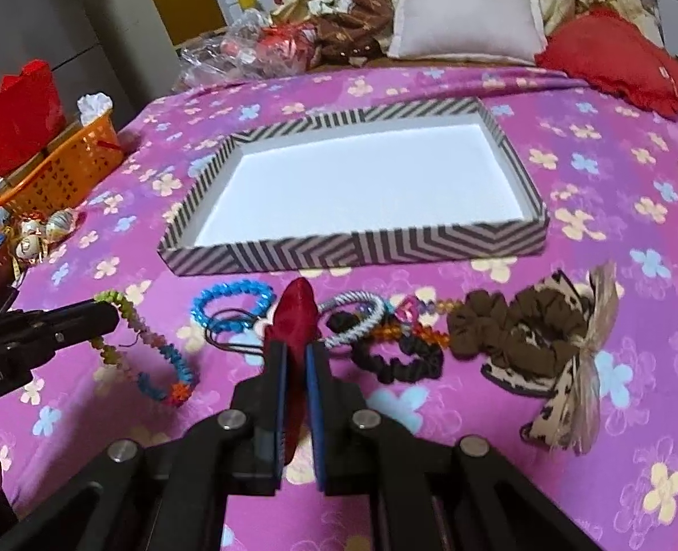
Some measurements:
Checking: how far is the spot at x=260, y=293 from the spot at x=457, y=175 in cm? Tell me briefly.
Just about 22 cm.

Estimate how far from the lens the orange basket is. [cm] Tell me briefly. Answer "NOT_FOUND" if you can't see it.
49 cm or so.

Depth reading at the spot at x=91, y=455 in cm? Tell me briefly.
That's 19 cm.

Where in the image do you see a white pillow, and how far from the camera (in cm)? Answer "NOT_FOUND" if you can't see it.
x=468, y=10, 62 cm

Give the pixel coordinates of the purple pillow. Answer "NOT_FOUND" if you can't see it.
NOT_FOUND

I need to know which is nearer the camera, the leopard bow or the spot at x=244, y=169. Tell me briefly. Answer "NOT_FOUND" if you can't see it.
It's the leopard bow.

